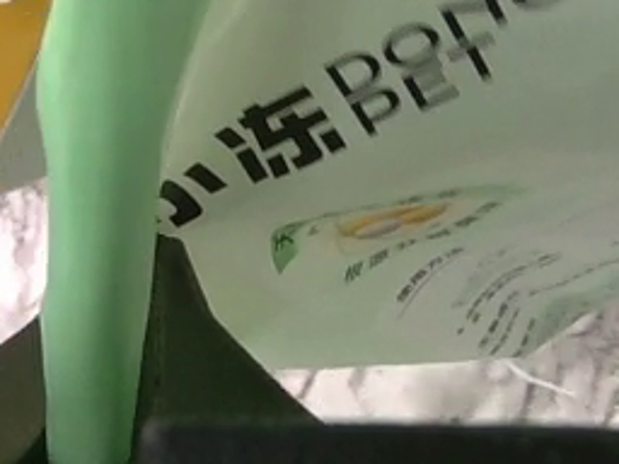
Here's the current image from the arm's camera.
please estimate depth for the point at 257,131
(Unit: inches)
The point at 257,131 sits about 6 in away.

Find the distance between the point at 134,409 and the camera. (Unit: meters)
Close to 0.08 m.

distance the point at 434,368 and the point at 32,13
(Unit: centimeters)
Estimated: 21 cm.

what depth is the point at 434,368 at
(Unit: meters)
Around 0.38 m.

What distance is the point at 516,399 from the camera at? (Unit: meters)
Around 0.37 m.

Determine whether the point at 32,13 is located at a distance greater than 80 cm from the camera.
no

